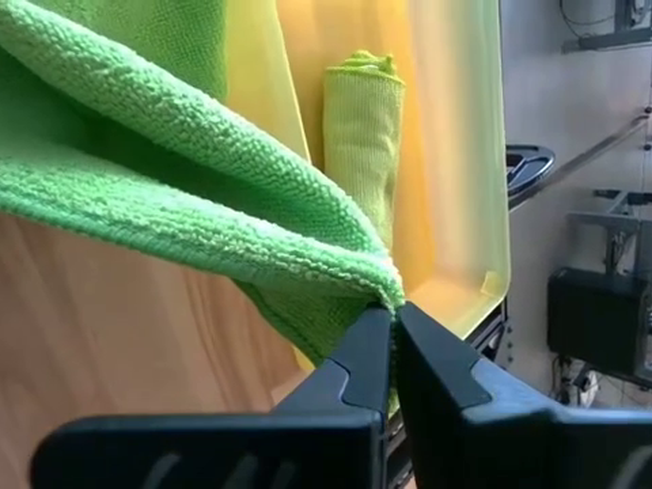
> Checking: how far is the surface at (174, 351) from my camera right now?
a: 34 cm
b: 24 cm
b
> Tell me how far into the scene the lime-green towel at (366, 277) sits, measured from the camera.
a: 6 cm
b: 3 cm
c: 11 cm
c
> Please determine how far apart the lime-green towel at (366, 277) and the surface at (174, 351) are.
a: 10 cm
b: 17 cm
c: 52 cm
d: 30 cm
b
